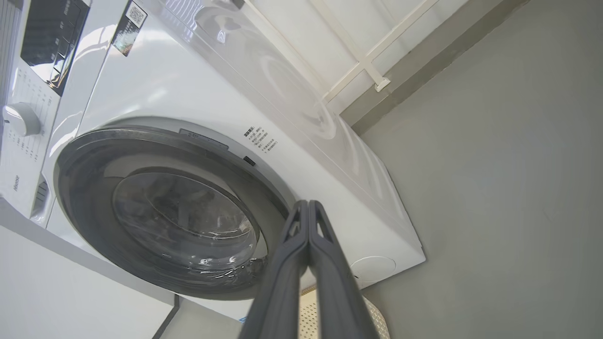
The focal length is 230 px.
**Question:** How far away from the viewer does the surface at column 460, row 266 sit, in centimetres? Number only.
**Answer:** 45.6

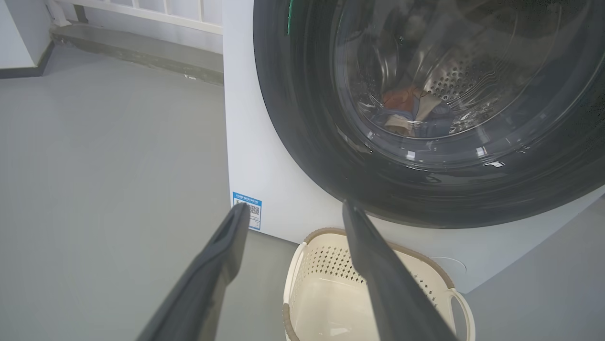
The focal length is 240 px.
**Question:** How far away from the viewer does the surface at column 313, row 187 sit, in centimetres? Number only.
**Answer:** 41.7

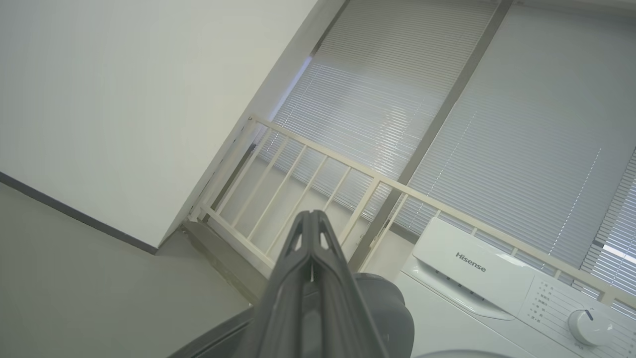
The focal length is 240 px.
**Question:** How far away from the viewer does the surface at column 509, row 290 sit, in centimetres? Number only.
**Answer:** 37.0

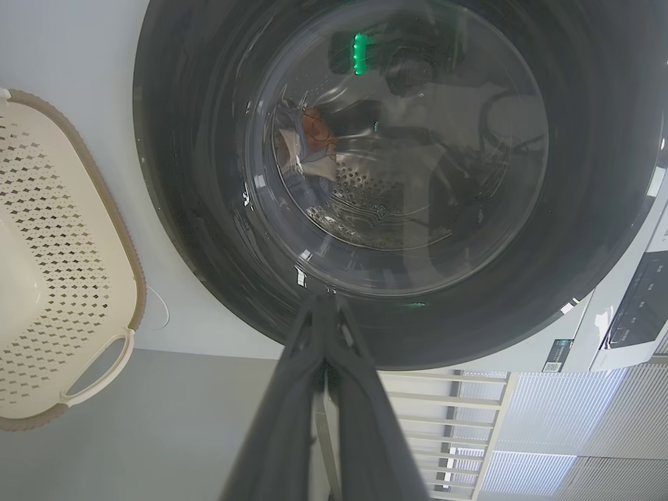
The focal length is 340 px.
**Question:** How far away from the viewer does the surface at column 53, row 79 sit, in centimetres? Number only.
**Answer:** 33.4

